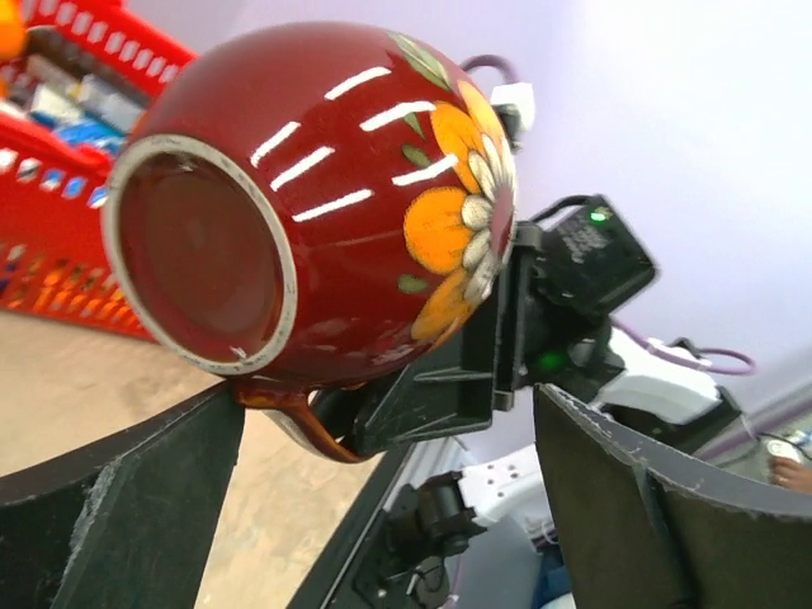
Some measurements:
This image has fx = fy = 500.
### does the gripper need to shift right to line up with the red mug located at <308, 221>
No.

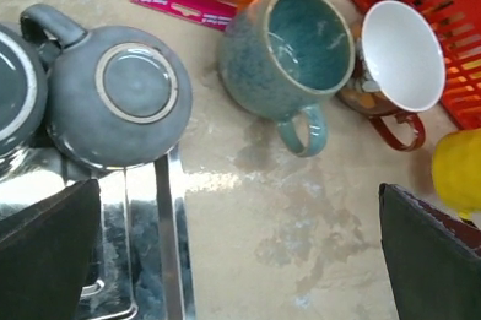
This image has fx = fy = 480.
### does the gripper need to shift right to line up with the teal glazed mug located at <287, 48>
Yes.

